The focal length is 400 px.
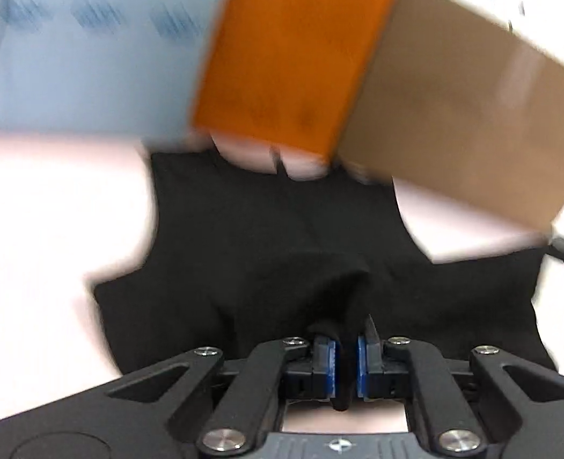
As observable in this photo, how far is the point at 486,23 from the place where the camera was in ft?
1.383

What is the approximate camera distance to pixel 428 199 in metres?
0.560

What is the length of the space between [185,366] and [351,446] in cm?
4.8

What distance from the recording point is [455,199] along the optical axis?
1.850 feet

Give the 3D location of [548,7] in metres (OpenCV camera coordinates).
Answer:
(2.841, -2.529, 3.249)

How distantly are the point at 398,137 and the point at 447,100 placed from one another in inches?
3.33

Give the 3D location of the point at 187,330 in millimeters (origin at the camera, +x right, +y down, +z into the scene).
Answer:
(-63, 64, 251)

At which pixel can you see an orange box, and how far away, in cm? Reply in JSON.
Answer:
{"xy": [292, 59], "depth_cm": 46.5}

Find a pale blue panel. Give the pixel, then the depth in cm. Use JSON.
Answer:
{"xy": [60, 54], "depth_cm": 34.7}

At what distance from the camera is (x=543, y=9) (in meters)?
3.272

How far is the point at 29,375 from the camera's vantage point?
188mm

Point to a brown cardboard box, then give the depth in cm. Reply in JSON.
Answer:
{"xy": [480, 114], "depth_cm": 48.8}

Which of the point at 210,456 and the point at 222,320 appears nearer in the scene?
the point at 210,456

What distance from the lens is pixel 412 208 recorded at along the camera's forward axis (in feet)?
1.706

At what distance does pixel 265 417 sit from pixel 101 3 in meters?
0.411

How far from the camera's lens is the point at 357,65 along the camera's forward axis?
0.466 meters

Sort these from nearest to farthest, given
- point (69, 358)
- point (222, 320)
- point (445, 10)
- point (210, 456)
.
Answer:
point (210, 456), point (69, 358), point (222, 320), point (445, 10)

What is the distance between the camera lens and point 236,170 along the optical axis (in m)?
0.448

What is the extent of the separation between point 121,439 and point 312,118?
1.593 ft

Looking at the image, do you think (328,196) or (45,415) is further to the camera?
(328,196)
